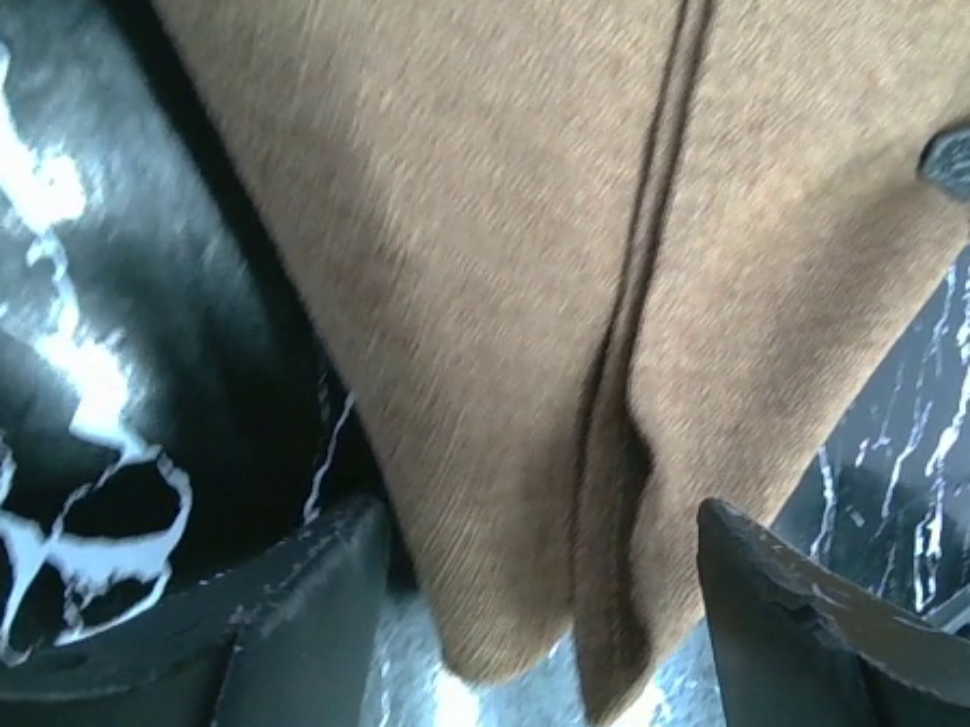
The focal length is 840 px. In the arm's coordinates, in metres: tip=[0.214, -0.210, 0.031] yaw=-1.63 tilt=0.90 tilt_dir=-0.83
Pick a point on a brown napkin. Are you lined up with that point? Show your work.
Brown napkin: at (574, 143)
Spot straight below the gripper: (525, 509)
Gap right in the image ≈ 0.012 m
Gap up in the image ≈ 0.064 m
Image right, in the arm's axes = (cos(yaw), sin(yaw)) = (cos(-1.63), sin(-1.63)) = (-0.059, -0.998)
Image up, in the arm's axes = (-sin(yaw), cos(yaw)) = (0.998, -0.059)
Move = gap right × image right + gap up × image up = 0.012 × (-0.059, -0.998) + 0.064 × (0.998, -0.059) = (0.063, -0.016) m
New position = tip + move = (0.214, -0.210) + (0.063, -0.016) = (0.277, -0.226) m
Distance to move = √(0.063² + (-0.016)²) = 0.065 m
Lined up (within 0.02 m)? 0.065 ≥ 0.02, so no
